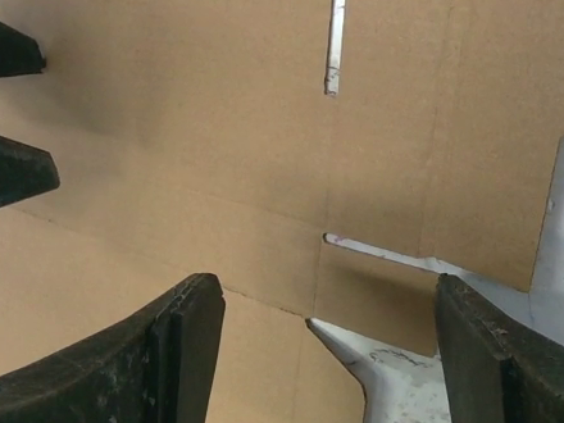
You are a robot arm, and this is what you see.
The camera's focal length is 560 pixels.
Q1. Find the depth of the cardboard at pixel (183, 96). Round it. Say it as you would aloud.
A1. seven inches

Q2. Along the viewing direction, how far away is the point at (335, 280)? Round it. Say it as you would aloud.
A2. seven inches

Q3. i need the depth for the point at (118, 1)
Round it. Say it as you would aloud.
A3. eight inches

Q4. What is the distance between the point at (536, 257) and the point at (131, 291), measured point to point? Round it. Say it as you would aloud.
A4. six inches

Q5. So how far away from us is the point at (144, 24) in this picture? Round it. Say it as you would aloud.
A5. eight inches

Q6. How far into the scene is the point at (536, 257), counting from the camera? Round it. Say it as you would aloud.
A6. five inches

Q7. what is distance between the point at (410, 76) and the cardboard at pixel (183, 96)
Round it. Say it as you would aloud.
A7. three inches

